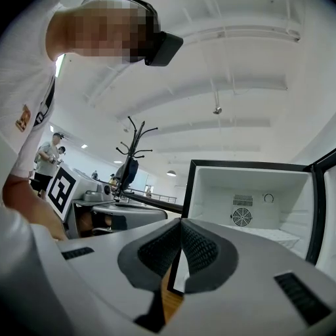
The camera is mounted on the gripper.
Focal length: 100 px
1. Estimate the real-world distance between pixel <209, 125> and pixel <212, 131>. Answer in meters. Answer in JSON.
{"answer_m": 0.349}
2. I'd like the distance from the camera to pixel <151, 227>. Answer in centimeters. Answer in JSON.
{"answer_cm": 8.6}
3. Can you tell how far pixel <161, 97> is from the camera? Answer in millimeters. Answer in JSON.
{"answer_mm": 3216}
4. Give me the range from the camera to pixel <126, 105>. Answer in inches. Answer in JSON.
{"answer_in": 151.7}
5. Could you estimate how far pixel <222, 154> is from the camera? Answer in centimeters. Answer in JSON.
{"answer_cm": 501.5}
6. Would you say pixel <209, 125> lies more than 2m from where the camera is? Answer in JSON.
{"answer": true}
